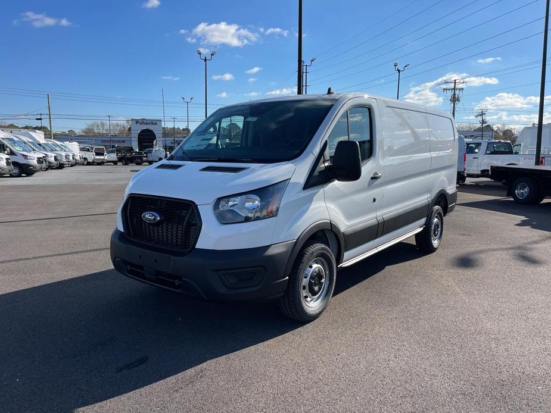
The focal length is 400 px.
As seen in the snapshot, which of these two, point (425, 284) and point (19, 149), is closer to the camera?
point (425, 284)

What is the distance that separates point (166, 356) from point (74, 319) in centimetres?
127

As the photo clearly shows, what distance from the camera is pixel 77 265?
5.60 metres

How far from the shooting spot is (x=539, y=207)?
11547 millimetres

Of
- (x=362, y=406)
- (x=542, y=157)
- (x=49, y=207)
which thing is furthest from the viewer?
(x=542, y=157)

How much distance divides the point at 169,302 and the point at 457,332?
2913 millimetres

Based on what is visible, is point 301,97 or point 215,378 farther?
point 301,97

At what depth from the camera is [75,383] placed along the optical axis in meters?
2.85

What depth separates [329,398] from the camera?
272 centimetres

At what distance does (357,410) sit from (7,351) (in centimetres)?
283

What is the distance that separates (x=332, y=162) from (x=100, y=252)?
4.38 meters

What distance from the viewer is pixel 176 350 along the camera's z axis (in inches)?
131

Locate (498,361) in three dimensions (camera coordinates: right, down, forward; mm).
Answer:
(1792, 1248, 3191)

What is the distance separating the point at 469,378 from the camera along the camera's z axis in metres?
2.96

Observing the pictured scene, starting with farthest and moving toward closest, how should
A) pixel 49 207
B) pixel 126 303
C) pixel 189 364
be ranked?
pixel 49 207
pixel 126 303
pixel 189 364

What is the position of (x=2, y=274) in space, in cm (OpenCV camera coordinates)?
(-357, 89, 520)

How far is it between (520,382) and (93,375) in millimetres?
3148

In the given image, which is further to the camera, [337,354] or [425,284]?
[425,284]

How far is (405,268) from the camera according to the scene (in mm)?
5617

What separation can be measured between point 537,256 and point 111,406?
249 inches

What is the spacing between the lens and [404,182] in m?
5.16

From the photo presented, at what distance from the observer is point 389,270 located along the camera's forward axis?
18.0 ft

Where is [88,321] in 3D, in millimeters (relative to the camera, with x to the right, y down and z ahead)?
(-1811, 1110, 3842)
